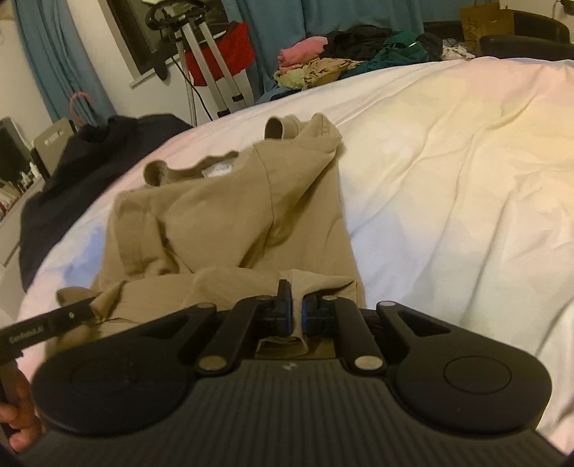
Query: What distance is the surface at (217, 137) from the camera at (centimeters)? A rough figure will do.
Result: 41 cm
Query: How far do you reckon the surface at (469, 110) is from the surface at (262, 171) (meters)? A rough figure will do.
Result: 0.27 m
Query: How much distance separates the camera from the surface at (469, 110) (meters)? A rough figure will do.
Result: 0.26 m
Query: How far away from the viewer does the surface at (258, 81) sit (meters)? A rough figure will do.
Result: 1.16 m
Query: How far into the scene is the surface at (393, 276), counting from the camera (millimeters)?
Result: 163 mm
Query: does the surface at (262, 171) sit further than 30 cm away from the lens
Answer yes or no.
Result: no
